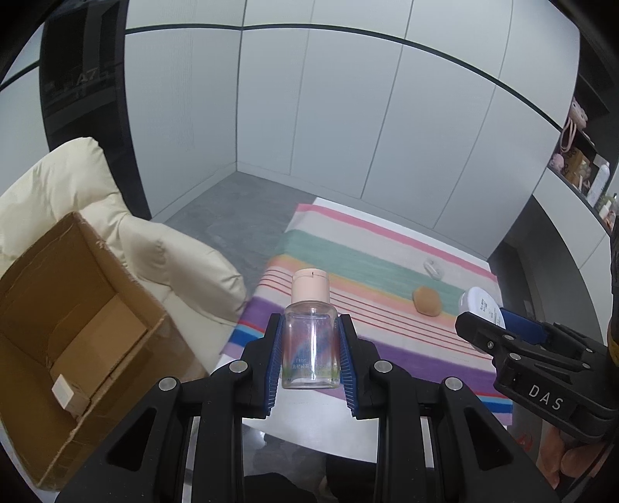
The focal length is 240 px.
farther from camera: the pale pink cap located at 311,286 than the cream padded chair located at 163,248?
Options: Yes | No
No

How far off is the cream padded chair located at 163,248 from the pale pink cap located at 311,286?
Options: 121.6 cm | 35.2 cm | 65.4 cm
35.2 cm

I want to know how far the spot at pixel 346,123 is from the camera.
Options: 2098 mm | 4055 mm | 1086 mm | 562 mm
1086 mm

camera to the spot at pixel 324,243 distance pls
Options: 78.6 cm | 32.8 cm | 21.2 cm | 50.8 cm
50.8 cm

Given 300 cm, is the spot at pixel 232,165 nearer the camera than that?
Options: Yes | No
Yes

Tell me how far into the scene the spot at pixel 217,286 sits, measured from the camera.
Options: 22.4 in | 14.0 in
14.0 in

